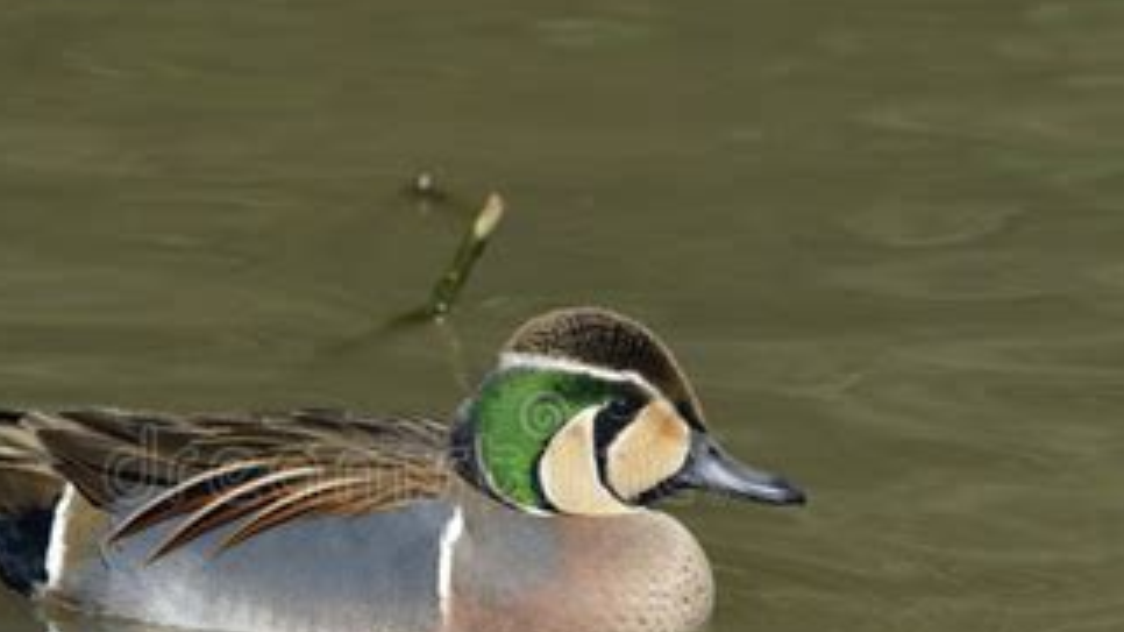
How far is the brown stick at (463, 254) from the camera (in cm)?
1251.6
